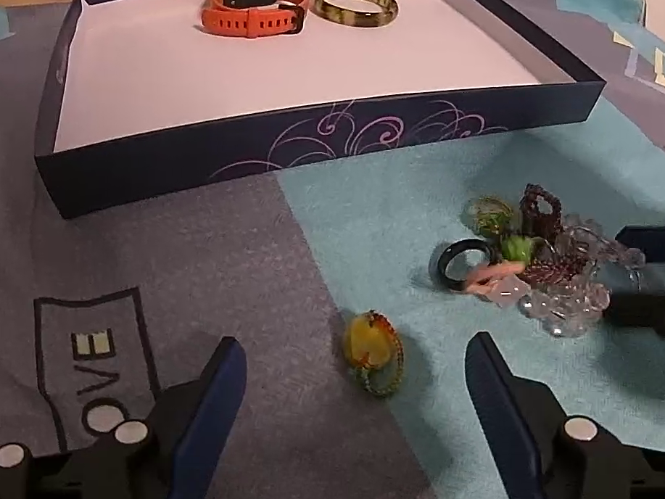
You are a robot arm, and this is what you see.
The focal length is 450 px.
Operator: need width of the yellow pendant
Answer in cm.
Robot: 1.8cm
Operator: What is the longest measurement of the yellow pendant (cm)?
Robot: 2.7cm
Operator: What is the direct line distance between the dark blue box at (x=323, y=138) and the yellow pendant at (x=371, y=354) (cm)?
Robot: 9.2cm
